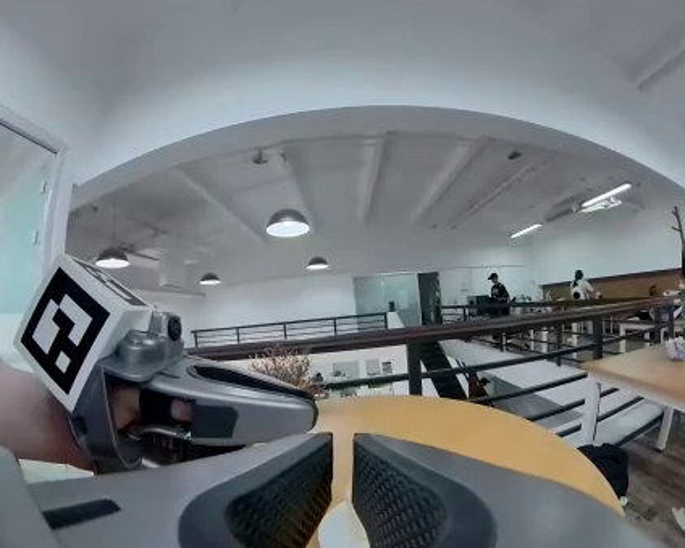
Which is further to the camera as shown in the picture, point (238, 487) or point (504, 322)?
point (504, 322)

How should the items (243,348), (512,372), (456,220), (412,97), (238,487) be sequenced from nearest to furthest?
(238,487) < (243,348) < (412,97) < (512,372) < (456,220)

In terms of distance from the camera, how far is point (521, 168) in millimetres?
4039

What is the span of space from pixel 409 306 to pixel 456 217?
2797mm

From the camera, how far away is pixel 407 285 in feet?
21.782

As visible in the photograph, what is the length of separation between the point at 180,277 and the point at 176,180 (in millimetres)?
1900

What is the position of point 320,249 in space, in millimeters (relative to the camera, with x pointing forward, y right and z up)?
(6747, -595, 670)

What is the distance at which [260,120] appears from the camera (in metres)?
1.264

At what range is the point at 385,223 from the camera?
6.839 m

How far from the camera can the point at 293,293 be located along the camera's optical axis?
663.8 centimetres

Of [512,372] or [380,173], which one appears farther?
[380,173]

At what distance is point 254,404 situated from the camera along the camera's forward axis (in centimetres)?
12.7

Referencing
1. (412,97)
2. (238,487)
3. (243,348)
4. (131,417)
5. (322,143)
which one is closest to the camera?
(238,487)

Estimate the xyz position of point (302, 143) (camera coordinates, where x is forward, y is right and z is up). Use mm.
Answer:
(3579, -591, 1987)

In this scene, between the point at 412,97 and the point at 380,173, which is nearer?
the point at 412,97

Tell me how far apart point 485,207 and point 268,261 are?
5907 millimetres

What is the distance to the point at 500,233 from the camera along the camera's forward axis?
677.8cm

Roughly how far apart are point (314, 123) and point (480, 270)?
269.99 inches

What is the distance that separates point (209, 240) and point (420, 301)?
593.2 centimetres

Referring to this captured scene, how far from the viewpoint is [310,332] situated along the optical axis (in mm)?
6522

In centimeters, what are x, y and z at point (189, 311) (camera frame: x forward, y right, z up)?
(657.7, -454.9, -97.1)

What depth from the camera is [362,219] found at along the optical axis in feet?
21.407

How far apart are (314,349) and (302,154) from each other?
11.988ft
